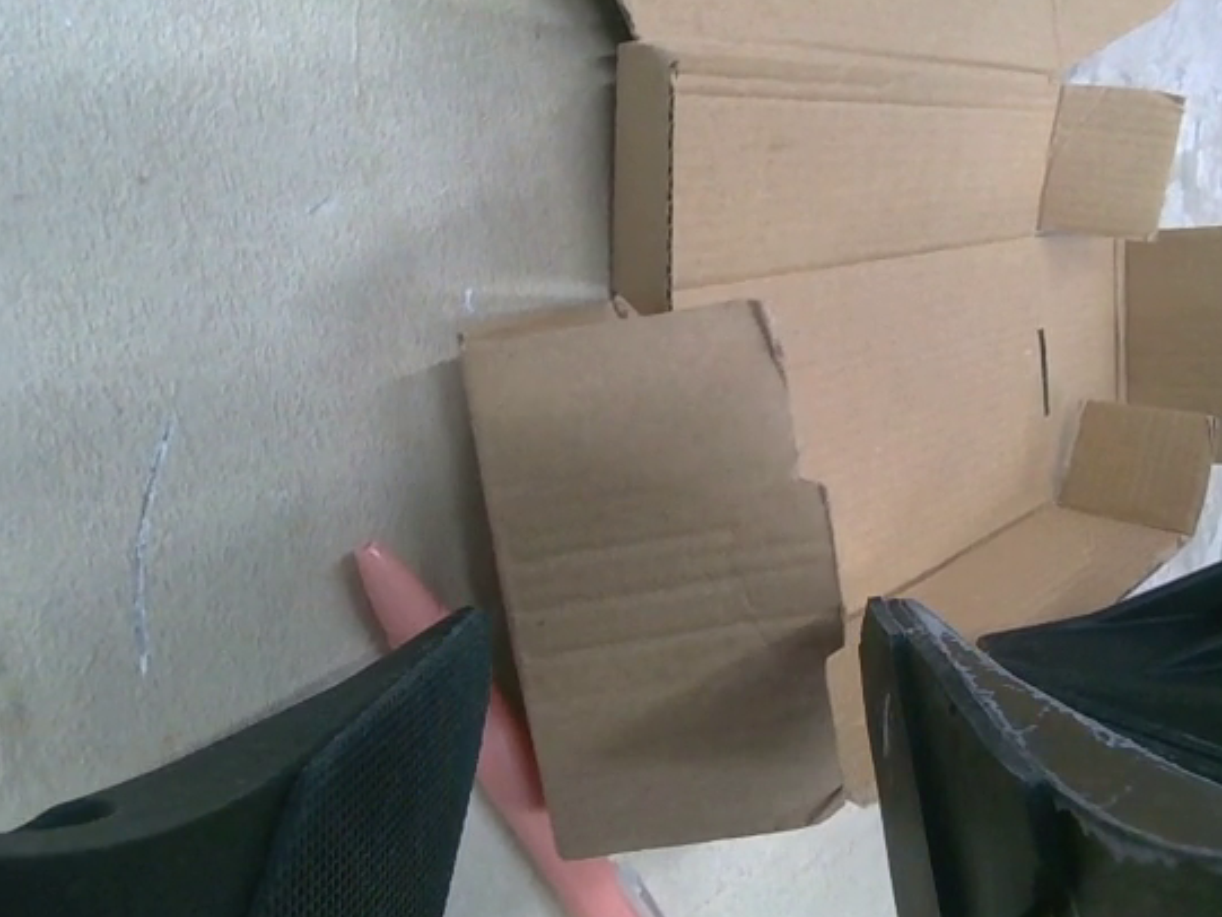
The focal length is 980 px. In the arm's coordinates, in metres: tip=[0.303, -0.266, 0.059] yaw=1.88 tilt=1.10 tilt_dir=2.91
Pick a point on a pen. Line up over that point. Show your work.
Pen: at (604, 897)
Going straight down, the gripper lands at: (661, 608)
Offset right in the picture ≈ 0.019 m (as if seen from straight overhead; perspective puts the point's pixel left of the landing spot)
Offset up in the picture ≈ -0.063 m
Picture right, in the arm's axes = (cos(yaw), sin(yaw)) = (cos(1.88), sin(1.88)) = (-0.304, 0.953)
Picture up, in the arm's axes = (-sin(yaw), cos(yaw)) = (-0.953, -0.304)
Move = offset right × picture right + offset up × picture up = 0.019 × (-0.304, 0.953) + (-0.063) × (-0.953, -0.304) = (0.054, 0.037) m
New position = tip + move = (0.303, -0.266) + (0.054, 0.037) = (0.357, -0.229) m
Length of the move = √(0.054² + 0.037²) = 0.065 m
Lined up to begin with (within 0.02 m)? 0.065 ≥ 0.02, so no
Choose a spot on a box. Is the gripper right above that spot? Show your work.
Box: at (915, 403)
Going straight down, the gripper lands at: (661, 608)
Offset right in the picture ≈ 0.130 m
Offset up in the picture ≈ 0.041 m
Picture right, in the arm's axes = (cos(yaw), sin(yaw)) = (cos(1.88), sin(1.88)) = (-0.304, 0.953)
Picture up, in the arm's axes = (-sin(yaw), cos(yaw)) = (-0.953, -0.304)
Move = offset right × picture right + offset up × picture up = 0.130 × (-0.304, 0.953) + 0.041 × (-0.953, -0.304) = (-0.079, 0.111) m
New position = tip + move = (0.303, -0.266) + (-0.079, 0.111) = (0.224, -0.155) m
Length of the move = √((-0.079)² + 0.111²) = 0.136 m
Lined up (within 0.02 m)? 0.136 ≥ 0.02, so no
